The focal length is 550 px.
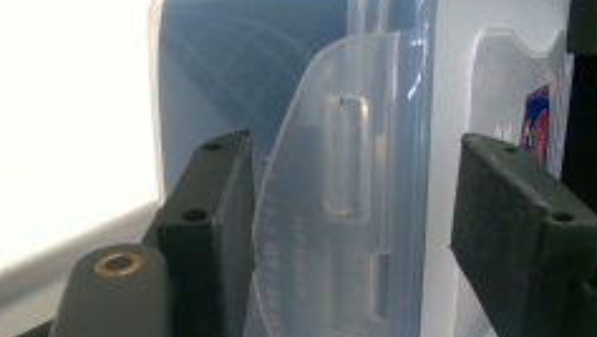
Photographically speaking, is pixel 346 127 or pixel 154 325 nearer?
pixel 154 325

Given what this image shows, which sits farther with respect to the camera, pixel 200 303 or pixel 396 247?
pixel 396 247

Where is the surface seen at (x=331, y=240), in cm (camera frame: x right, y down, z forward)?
(0.9, 1.9, 14.0)

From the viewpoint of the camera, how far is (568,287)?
0.272ft

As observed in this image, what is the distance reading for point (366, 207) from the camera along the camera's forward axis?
0.423ft

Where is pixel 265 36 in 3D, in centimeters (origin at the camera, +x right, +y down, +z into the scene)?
(-0.8, -3.4, 14.3)

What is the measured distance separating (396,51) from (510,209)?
40mm

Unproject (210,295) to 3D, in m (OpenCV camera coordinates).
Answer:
(-0.014, 0.020, 0.085)

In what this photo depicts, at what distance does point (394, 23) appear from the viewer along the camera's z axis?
0.112 meters

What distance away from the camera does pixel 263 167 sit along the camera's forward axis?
0.157 meters

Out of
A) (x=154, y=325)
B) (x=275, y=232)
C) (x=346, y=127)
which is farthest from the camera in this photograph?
(x=275, y=232)

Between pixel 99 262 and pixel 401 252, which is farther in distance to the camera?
pixel 401 252

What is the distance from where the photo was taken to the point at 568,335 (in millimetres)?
83

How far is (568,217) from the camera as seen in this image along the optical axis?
84 millimetres

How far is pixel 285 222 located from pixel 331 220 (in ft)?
0.056

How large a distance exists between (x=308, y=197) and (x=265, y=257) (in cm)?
2.8

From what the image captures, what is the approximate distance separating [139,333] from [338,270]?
0.081m

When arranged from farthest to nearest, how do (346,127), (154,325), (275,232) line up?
(275,232)
(346,127)
(154,325)

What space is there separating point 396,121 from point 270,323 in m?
0.078

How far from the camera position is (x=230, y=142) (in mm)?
124

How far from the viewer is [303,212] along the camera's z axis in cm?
14.5

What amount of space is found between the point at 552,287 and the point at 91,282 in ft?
0.225

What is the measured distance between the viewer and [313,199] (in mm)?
141
